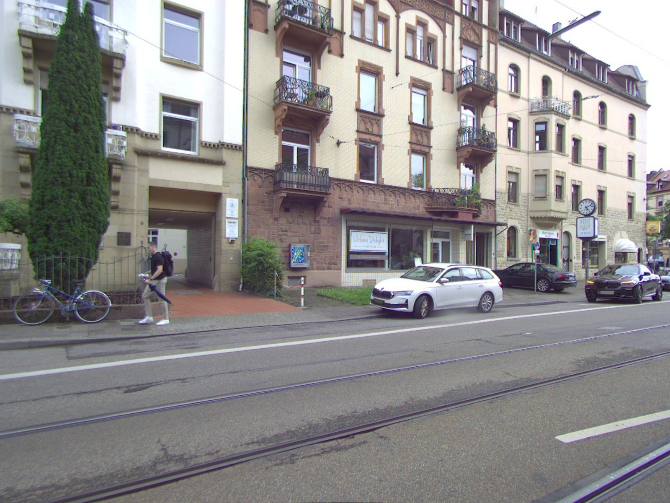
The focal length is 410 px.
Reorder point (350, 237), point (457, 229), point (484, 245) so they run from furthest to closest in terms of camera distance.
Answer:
1. point (484, 245)
2. point (457, 229)
3. point (350, 237)

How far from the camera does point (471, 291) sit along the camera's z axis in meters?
12.6

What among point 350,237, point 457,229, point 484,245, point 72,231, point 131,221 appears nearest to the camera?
point 72,231

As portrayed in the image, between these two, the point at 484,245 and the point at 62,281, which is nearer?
the point at 62,281

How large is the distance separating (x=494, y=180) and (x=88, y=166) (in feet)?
75.3

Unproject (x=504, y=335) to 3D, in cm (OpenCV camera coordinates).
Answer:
(342, 163, 821)

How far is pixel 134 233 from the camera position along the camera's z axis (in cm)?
1523

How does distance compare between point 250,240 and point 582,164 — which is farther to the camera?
point 582,164

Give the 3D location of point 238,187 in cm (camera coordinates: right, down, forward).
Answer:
(-401, -257, 1727)

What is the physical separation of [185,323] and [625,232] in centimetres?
3882

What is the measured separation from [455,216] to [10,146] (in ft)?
64.4

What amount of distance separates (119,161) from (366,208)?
412 inches

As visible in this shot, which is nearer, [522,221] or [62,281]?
[62,281]

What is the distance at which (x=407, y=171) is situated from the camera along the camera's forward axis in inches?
878

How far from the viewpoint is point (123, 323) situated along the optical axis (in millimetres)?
9143

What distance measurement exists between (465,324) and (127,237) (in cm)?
1203

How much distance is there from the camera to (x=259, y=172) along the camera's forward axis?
18.0 m

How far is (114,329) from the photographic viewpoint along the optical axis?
8640mm

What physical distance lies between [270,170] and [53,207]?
9648mm

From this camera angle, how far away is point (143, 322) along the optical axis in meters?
9.39

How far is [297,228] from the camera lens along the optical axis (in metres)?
18.9

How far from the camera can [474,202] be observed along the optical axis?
2453 cm

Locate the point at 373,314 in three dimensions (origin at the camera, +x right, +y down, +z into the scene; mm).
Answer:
(1105, 1742, 11858)
